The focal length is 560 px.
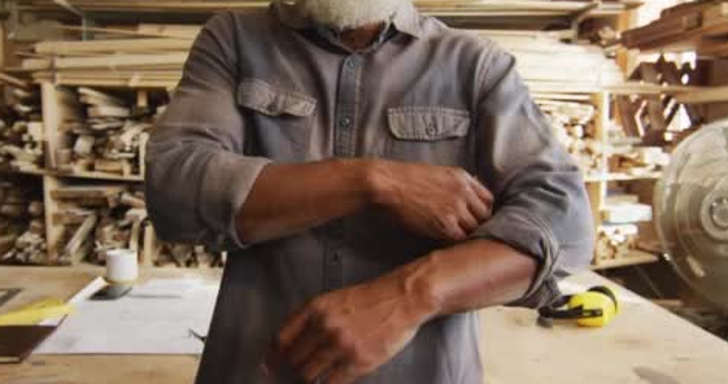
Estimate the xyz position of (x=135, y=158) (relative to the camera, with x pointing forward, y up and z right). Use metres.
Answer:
(3.54, 0.21, -1.47)

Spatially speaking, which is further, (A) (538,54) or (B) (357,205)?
(A) (538,54)

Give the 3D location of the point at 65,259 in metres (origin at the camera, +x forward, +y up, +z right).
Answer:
(3.53, -0.44, -1.93)

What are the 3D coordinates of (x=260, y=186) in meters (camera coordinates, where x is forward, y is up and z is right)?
(0.81, 0.01, -0.15)

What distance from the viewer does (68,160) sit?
3583mm

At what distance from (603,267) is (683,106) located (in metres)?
1.27

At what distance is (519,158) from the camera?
0.90m

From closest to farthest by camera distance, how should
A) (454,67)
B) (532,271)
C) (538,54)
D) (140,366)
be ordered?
(532,271) → (454,67) → (140,366) → (538,54)

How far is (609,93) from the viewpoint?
12.7 feet

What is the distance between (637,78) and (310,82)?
3916 millimetres

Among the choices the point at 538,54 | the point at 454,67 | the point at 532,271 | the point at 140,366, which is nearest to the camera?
the point at 532,271

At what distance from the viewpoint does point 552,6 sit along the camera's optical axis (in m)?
3.73

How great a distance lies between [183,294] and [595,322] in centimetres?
125

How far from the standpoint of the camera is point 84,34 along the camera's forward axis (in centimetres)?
373

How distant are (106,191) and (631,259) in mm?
3622

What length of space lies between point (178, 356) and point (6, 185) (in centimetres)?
356

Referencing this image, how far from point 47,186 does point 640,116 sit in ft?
13.9

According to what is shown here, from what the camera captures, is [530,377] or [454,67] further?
[530,377]

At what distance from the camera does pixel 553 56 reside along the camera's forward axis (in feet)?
12.4

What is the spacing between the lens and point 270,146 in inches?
37.6

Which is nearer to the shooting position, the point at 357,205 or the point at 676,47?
the point at 357,205

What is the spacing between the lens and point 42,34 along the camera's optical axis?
4464 millimetres

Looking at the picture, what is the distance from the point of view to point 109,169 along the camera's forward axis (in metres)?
3.54
